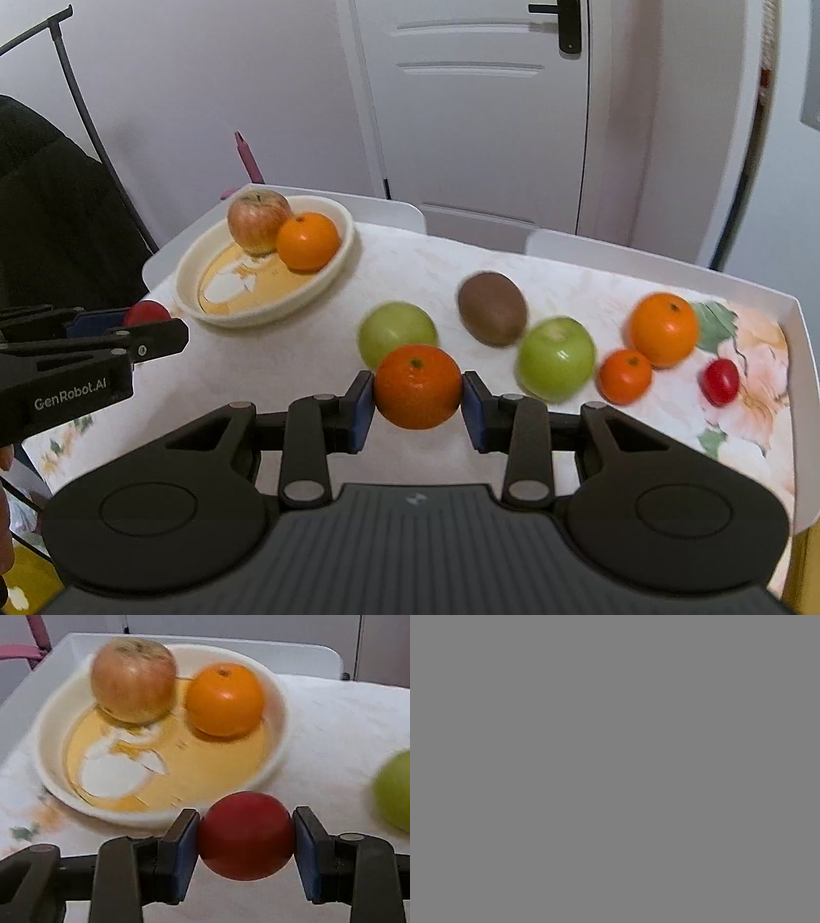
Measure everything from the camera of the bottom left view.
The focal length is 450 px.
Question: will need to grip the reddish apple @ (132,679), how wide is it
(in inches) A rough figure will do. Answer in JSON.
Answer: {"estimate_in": 3}

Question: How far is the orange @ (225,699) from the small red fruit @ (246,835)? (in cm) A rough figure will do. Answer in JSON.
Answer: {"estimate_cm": 20}

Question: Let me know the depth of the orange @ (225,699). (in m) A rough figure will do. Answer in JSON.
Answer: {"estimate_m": 0.33}

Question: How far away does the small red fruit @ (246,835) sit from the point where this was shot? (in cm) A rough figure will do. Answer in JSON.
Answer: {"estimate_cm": 14}

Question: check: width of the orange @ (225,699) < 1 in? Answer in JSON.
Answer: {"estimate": false}

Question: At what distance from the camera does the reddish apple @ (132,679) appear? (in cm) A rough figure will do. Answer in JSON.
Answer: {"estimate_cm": 33}

